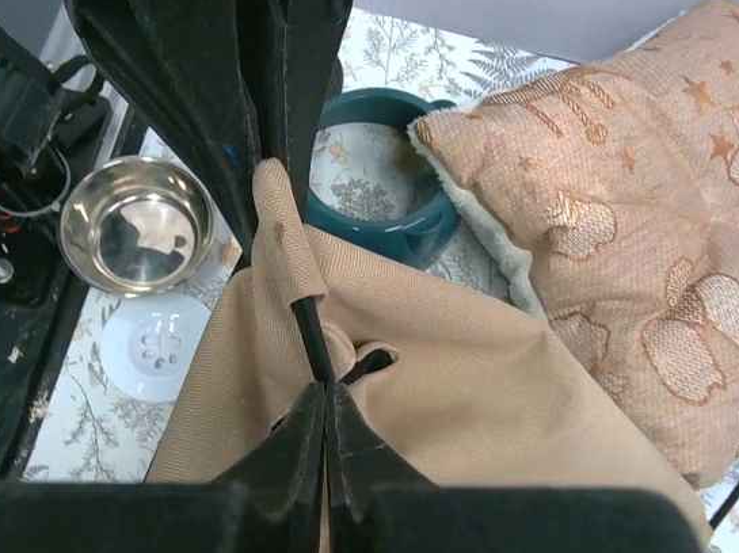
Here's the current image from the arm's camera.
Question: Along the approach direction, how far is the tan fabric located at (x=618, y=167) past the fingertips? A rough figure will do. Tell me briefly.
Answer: 244 millimeters.

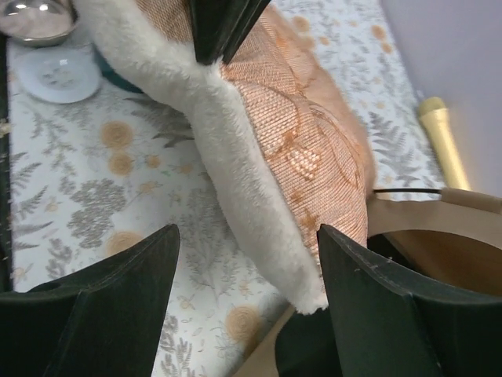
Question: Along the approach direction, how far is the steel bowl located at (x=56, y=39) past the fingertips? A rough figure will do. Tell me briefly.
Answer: 332 millimeters.

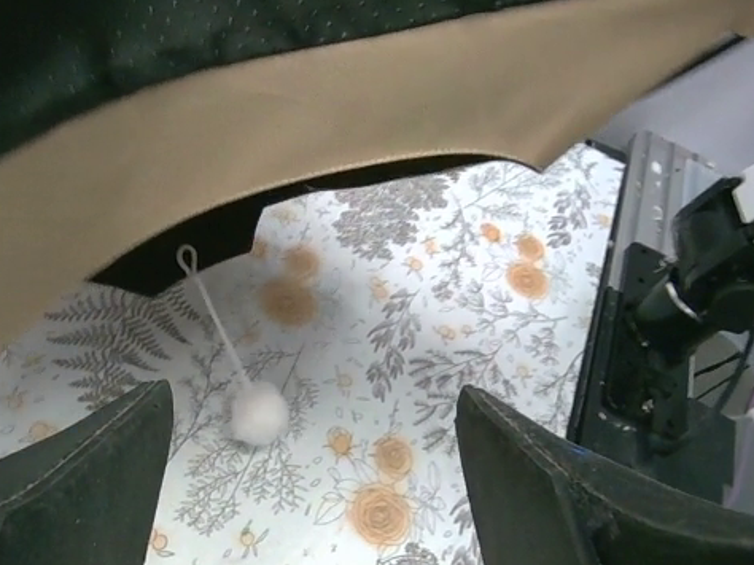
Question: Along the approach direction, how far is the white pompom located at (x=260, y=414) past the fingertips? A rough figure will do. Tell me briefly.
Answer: 138 millimeters.

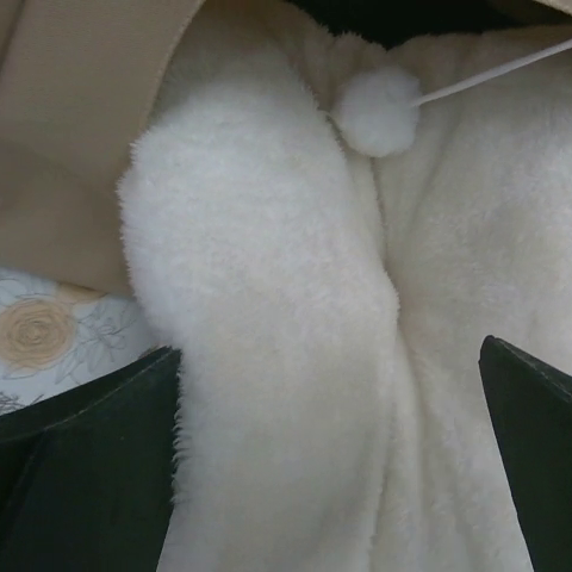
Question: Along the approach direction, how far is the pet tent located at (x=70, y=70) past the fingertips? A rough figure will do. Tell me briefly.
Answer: 70 millimeters.

